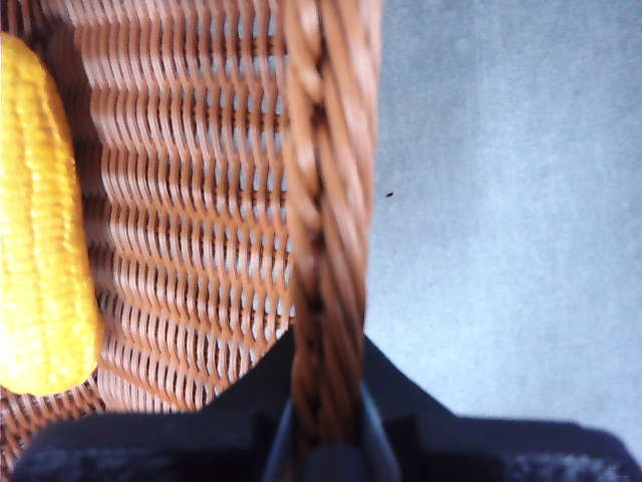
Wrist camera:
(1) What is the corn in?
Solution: A brown wicker basket
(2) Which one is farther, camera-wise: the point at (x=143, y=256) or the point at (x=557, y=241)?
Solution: The point at (x=557, y=241).
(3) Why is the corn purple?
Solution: It isn't purple; it's yellow.
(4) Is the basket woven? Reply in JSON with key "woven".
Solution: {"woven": true}
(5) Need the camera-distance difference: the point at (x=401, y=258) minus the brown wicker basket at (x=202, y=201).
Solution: 13.2 cm.
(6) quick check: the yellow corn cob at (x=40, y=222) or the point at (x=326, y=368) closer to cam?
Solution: The point at (x=326, y=368).
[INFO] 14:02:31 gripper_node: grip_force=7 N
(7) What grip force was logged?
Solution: 7 N
